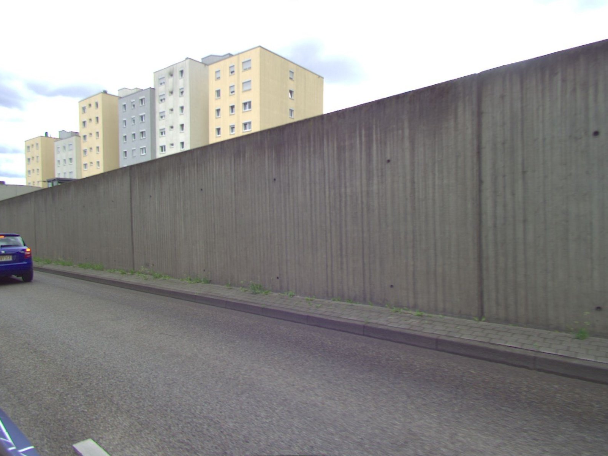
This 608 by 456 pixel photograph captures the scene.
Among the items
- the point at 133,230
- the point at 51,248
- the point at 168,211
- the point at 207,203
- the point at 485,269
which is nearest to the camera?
the point at 485,269

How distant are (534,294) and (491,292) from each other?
48 centimetres

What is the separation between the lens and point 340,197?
662 cm

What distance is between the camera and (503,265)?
5.01 meters

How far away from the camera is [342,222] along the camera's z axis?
6606mm

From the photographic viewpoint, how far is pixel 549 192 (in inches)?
183

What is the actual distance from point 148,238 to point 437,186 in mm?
8625

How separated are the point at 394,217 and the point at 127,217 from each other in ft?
29.9

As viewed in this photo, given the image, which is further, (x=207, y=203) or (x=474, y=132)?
(x=207, y=203)

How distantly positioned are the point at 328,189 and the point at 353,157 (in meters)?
0.72

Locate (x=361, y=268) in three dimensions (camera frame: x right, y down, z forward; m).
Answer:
(0.96, 0.66, 6.38)

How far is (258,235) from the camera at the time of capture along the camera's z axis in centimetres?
802

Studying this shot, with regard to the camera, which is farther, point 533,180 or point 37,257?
point 37,257

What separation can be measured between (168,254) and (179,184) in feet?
6.20

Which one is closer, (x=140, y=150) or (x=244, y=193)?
(x=244, y=193)

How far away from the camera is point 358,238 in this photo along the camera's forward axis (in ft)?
21.0

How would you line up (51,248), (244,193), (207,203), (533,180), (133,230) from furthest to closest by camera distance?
1. (51,248)
2. (133,230)
3. (207,203)
4. (244,193)
5. (533,180)

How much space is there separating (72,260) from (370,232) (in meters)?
13.7

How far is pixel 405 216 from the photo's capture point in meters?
5.87

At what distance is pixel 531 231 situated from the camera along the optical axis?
15.7 feet

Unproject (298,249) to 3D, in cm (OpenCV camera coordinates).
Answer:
(-10, 40, 729)

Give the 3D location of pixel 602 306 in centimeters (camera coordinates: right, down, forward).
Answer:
(337, 86, 435)

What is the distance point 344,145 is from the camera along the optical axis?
258 inches
